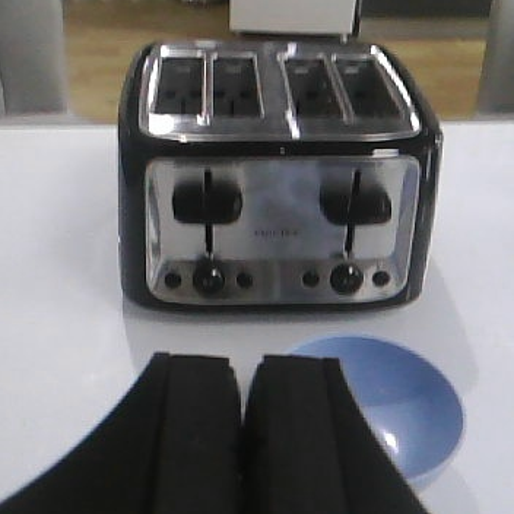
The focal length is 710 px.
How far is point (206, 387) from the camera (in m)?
0.105
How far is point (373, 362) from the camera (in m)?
0.529
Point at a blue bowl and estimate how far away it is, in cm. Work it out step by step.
Location: (412, 409)
Endpoints: (343, 336), (450, 456)
Span in pixels = √((450 - 343)² + (456 - 336)²) = 161 px
True span ≈ 11.4 cm
Distance = focal length × true span / span in pixels = 710 × 11.4 / 161 = 50.3 cm
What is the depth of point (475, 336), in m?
0.613
